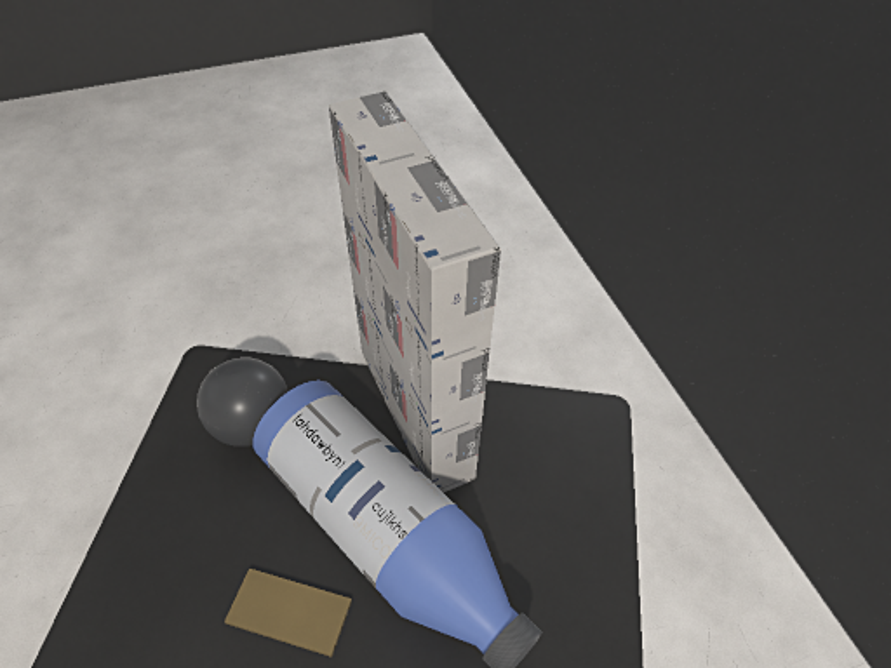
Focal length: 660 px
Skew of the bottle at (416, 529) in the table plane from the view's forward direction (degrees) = 45
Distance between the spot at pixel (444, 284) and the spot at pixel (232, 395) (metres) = 0.191
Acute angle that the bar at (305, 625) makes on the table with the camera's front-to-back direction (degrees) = 76
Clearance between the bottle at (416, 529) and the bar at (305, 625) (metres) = 0.018
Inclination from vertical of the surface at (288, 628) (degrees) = 89
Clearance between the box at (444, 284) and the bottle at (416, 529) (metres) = 0.004
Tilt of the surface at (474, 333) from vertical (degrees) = 0
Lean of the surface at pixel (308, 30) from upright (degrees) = 0
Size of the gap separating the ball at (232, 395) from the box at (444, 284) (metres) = 0.060
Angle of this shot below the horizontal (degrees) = 51
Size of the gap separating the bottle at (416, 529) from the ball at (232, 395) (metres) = 0.007
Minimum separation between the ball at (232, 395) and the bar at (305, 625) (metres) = 0.074
